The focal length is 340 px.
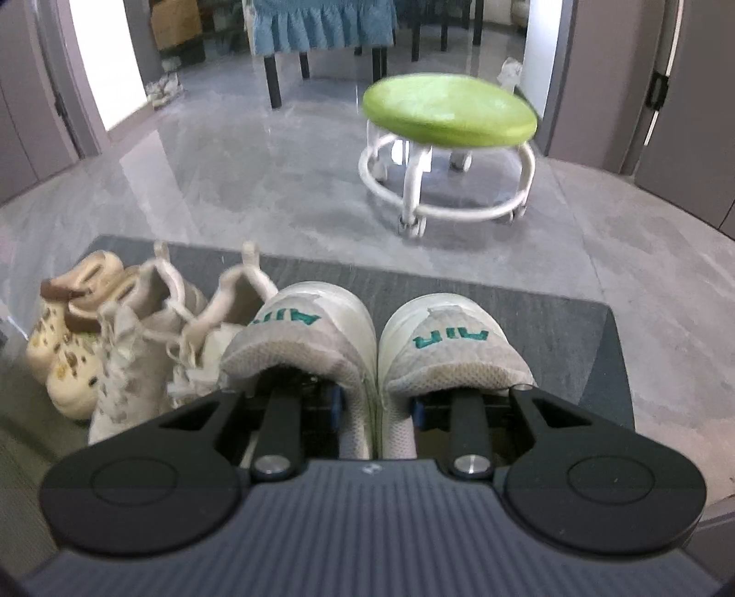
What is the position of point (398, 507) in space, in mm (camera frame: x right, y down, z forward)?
(4, 33, 48)

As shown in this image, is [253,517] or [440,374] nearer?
[253,517]

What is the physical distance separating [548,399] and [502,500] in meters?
0.041

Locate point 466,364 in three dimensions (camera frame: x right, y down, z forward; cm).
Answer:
(2.4, 1.5, 8.7)

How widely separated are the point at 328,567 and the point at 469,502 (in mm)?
26

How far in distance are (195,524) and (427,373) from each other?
0.067m

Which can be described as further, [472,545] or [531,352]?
[531,352]

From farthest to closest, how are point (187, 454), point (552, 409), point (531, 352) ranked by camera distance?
point (531, 352) → point (552, 409) → point (187, 454)

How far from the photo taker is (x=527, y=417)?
73mm

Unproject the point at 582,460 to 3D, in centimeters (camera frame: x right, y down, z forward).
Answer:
(4.1, 3.1, 5.3)

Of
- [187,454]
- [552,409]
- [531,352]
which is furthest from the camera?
[531,352]

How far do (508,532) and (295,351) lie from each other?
68 mm

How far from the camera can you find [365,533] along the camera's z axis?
0.043m

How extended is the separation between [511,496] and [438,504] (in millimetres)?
13

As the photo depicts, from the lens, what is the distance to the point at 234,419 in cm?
7.6

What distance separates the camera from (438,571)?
0.036 meters

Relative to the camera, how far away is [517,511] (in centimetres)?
4.5

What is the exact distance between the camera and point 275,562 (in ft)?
0.120

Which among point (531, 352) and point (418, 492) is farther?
point (531, 352)

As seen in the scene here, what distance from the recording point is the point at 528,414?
0.074m

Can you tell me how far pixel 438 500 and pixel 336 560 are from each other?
20 millimetres

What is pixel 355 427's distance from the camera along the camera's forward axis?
9.9 cm

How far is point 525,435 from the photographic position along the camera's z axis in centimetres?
7.0
